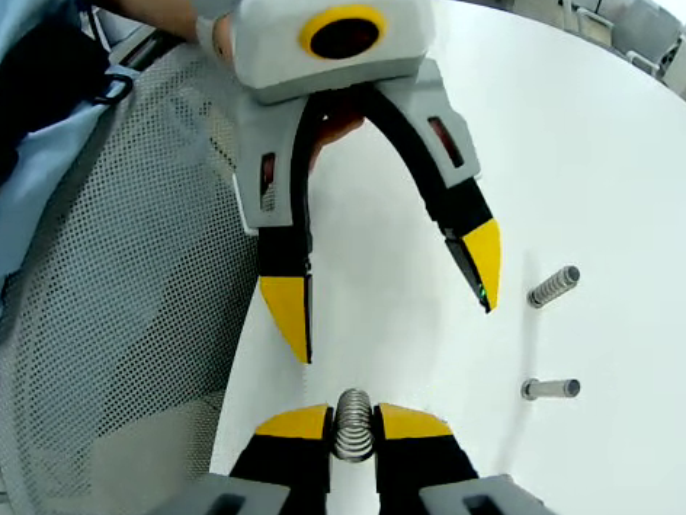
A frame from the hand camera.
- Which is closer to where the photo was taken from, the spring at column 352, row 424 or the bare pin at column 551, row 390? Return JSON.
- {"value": "spring"}
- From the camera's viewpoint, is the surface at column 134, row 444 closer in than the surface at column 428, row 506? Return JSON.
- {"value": false}
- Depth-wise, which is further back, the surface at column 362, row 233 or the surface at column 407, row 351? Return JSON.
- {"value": "surface at column 362, row 233"}
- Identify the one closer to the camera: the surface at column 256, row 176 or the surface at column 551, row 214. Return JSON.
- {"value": "surface at column 256, row 176"}
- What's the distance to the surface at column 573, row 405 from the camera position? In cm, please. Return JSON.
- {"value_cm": 17.4}
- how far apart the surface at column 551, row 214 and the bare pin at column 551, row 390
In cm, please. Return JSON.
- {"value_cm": 17.1}
